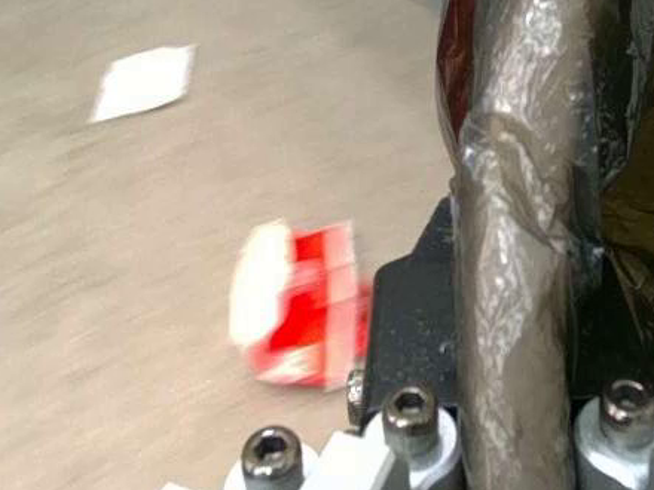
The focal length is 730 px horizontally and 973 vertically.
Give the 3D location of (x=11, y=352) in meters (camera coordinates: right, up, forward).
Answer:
(-0.278, -0.071, 0.695)

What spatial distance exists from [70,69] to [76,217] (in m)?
0.263

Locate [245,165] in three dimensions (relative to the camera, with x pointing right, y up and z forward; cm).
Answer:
(-9.0, 6.8, 84.8)

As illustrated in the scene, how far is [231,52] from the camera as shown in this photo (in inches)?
39.18

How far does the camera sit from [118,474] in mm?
603

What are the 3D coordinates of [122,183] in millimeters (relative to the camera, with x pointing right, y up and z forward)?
(-222, 52, 838)

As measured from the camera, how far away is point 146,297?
718 millimetres

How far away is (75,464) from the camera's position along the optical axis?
0.614m

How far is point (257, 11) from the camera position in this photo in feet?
3.467

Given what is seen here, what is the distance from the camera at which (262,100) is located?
0.926 m

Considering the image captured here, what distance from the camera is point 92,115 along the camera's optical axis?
0.928 m

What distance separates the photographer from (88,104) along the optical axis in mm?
945

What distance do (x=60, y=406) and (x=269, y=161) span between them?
30.7cm

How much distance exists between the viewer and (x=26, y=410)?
0.651 meters

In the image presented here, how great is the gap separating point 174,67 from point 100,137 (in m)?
0.139
